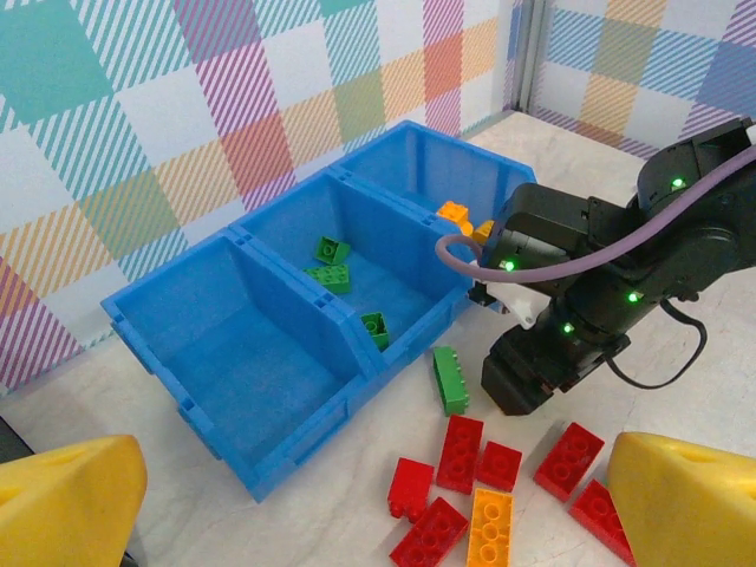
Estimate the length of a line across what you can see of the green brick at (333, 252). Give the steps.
Physical span ≈ 4.1 cm
Edges: (317, 247), (345, 256)
Span in the image = √((345 - 317)² + (256 - 247)²) = 29 px
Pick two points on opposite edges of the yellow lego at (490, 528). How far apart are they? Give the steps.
Physical span ≈ 3.2 cm
Edges: (470, 527), (510, 530)
Span in the image = √((510 - 470)² + (530 - 527)²) = 40 px
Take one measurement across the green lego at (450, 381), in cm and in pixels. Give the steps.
Physical span ≈ 6.9 cm
Edges: (442, 347), (459, 413)
Span in the image = √((459 - 442)² + (413 - 347)²) = 68 px
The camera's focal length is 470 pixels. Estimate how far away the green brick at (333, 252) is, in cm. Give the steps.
Depth = focal length · physical span / span in the image = 470 · 4.1 / 29 = 66.4 cm
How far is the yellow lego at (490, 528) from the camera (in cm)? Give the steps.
Depth = focal length · physical span / span in the image = 470 · 3.2 / 40 = 37.6 cm
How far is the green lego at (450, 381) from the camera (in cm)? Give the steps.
Depth = focal length · physical span / span in the image = 470 · 6.9 / 68 = 47.7 cm
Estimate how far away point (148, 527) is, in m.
0.417
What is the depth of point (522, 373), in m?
0.383
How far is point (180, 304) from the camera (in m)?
0.520
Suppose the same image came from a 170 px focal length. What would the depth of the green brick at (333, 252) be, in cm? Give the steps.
Depth = focal length · physical span / span in the image = 170 · 4.1 / 29 = 24.0 cm
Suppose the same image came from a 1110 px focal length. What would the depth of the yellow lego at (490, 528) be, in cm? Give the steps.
Depth = focal length · physical span / span in the image = 1110 · 3.2 / 40 = 88.8 cm
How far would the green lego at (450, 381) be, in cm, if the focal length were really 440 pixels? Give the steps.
Depth = focal length · physical span / span in the image = 440 · 6.9 / 68 = 44.6 cm
